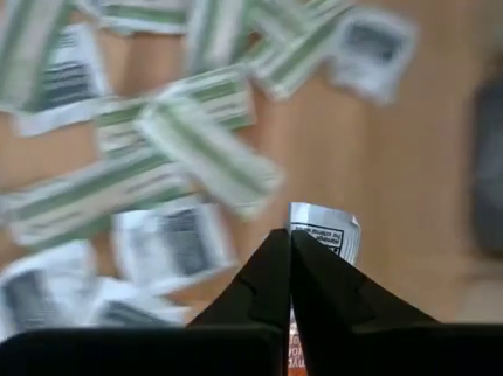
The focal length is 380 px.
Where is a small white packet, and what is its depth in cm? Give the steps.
Pixel: (173, 249)
Endpoints: (115, 256), (228, 241)
Apparent size = sqrt((228 - 115)^2 + (256 - 241)^2) = 114 px
Actual size ≈ 6.0 cm
Distance from the camera = focal length * actual size / apparent size = 380 * 6.0 / 114 = 20.0 cm
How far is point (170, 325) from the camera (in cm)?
19.8
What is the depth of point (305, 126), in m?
0.229
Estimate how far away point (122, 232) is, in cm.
19.9
